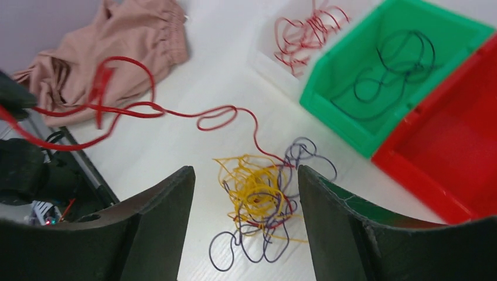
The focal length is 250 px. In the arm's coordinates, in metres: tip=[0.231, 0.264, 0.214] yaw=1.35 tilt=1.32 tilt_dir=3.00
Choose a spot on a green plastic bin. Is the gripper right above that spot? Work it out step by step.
Green plastic bin: pixel (408, 26)
Spot straight below the gripper: (295, 216)
Offset right in the image ≈ 0.172 m
Offset up in the image ≈ 0.225 m
Image right, in the arm's axes = (cos(yaw), sin(yaw)) = (cos(1.35), sin(1.35)) = (0.219, 0.976)
Image up, in the arm's axes = (-sin(yaw), cos(yaw)) = (-0.976, 0.219)
Move = offset right × image right + offset up × image up = 0.172 × (0.219, 0.976) + 0.225 × (-0.976, 0.219) = (-0.182, 0.217) m
Goal = tip + move = (0.231, 0.264) + (-0.182, 0.217) = (0.049, 0.481) m
Length of the move = √((-0.182)² + 0.217²) = 0.283 m
Lined up (within 0.02 m)? 0.283 ≥ 0.02, so no
